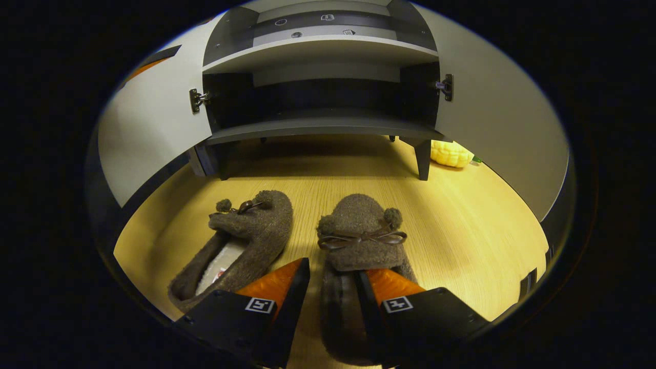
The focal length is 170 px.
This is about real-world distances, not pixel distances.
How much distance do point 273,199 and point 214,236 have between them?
0.098m

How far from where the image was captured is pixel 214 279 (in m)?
0.123

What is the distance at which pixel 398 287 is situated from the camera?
83mm

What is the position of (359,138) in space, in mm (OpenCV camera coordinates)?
(112, -207, 561)

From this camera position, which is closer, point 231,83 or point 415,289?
point 415,289

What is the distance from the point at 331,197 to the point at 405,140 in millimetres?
200

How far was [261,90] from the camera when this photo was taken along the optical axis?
419 millimetres

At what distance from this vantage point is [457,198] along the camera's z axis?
0.269m

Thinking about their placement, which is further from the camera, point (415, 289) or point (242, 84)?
point (242, 84)

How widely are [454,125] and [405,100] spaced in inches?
9.93

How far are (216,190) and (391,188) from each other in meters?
0.392

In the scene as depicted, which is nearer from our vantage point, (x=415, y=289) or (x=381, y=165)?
(x=415, y=289)

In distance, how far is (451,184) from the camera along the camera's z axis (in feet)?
1.018

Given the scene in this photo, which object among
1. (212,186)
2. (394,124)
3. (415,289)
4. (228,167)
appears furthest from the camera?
(228,167)

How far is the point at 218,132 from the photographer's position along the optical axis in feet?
0.934

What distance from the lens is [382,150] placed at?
0.472 meters

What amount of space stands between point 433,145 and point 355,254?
40.0 centimetres

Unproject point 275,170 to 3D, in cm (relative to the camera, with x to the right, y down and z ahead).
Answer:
(-13.0, -5.0, 38.3)

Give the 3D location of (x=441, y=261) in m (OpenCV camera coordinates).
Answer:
(0.157, 0.114, 0.164)

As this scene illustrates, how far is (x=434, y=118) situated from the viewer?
9.38 inches

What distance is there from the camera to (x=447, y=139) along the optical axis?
234 mm

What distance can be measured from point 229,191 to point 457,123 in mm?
466

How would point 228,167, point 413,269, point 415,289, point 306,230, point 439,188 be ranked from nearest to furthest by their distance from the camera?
point 415,289 < point 413,269 < point 306,230 < point 439,188 < point 228,167
